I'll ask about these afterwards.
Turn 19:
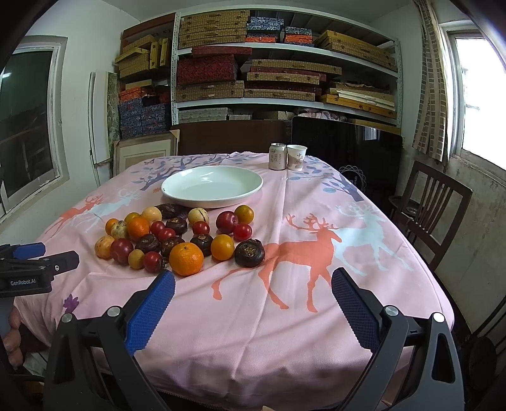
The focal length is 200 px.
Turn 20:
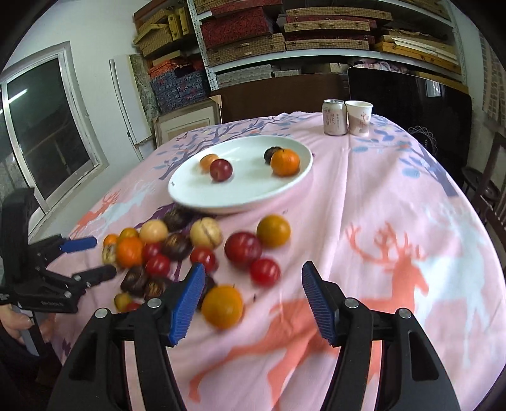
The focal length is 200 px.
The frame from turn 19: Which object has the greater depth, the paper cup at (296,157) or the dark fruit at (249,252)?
the paper cup
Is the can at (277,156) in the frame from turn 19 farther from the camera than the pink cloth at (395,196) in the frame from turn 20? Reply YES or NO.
YES
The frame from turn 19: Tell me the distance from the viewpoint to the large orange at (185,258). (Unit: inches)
9.2 inches
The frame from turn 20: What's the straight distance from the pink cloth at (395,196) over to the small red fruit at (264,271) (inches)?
8.4 inches
